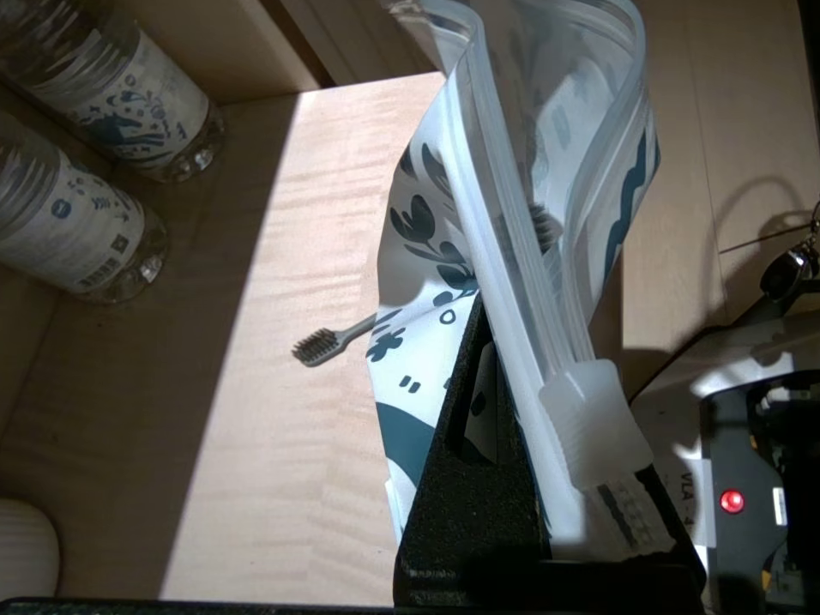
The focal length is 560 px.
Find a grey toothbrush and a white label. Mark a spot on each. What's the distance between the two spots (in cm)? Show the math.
Grey toothbrush: pixel (327, 341), depth ≈ 29.2 cm
White label: pixel (71, 247), depth ≈ 30.4 cm
Difference across the image ≈ 15.3 cm
Depth difference = 30.4 - 29.2 = 1.2 cm
Total distance = √(difference across the image² + depth difference²) = √(15.3² + 1.2²) = 15.3 cm
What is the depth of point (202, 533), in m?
0.277
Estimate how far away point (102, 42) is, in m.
0.304
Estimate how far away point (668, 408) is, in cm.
73.1
